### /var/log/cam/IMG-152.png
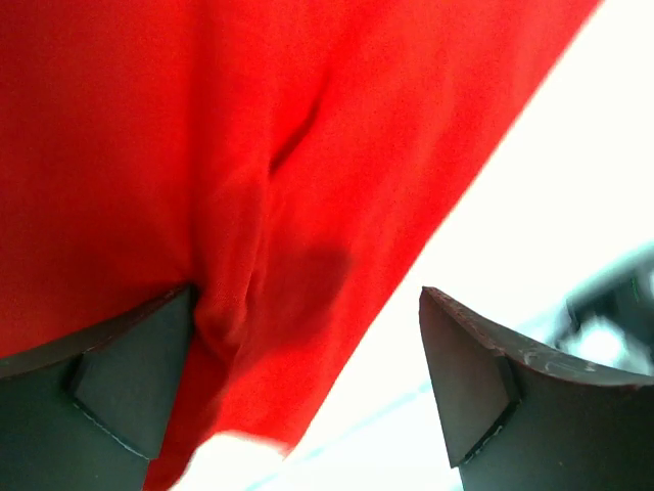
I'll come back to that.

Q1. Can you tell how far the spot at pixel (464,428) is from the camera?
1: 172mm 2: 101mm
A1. 2

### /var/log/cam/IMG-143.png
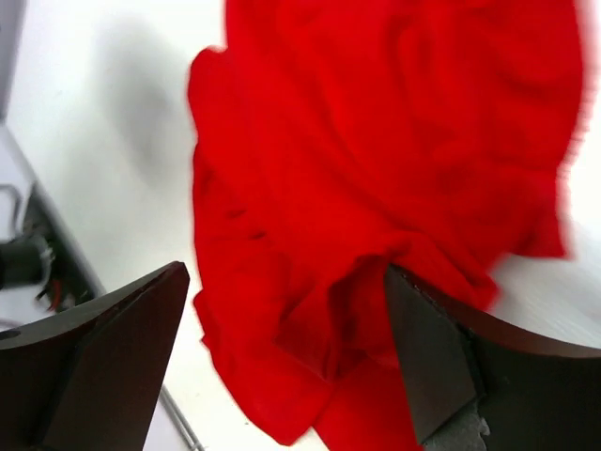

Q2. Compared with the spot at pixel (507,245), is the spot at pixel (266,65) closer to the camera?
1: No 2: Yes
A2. 1

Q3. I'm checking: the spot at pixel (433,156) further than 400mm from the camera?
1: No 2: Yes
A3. 1

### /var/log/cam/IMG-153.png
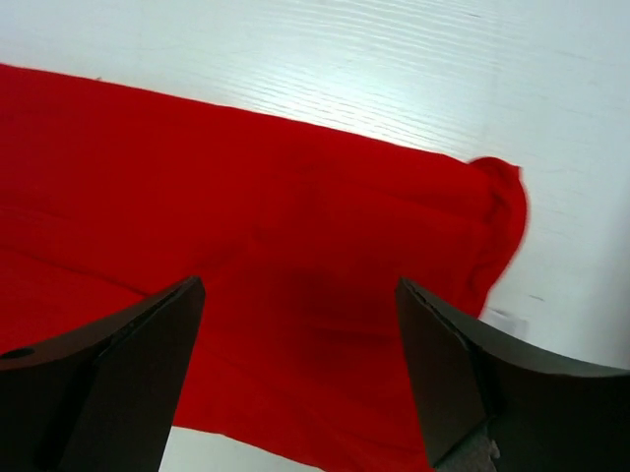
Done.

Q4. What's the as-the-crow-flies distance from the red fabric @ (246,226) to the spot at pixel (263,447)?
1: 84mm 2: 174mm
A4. 2

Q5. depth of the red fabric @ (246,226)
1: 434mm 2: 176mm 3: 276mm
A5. 3

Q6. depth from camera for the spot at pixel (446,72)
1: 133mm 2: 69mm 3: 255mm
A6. 3

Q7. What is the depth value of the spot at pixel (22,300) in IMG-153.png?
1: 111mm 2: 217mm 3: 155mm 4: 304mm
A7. 4

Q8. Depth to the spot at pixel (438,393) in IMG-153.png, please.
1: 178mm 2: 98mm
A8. 2

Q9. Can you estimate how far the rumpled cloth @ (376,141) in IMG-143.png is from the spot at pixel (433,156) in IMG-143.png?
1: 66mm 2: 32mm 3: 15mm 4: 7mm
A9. 2

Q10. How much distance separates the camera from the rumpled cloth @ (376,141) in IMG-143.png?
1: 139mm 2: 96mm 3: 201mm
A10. 3

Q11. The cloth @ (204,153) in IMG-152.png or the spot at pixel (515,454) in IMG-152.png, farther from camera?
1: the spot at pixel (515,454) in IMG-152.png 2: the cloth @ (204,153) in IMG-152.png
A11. 2

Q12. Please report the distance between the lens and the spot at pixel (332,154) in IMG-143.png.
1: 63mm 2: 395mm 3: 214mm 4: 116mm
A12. 3

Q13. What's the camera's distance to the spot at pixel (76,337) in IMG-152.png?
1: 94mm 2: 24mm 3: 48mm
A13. 1

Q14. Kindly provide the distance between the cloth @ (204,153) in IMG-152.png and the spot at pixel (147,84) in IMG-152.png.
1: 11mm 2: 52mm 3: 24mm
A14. 3

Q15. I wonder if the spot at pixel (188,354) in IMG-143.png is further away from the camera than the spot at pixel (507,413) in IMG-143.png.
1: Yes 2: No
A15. 1

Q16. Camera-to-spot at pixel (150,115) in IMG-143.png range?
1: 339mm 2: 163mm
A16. 1

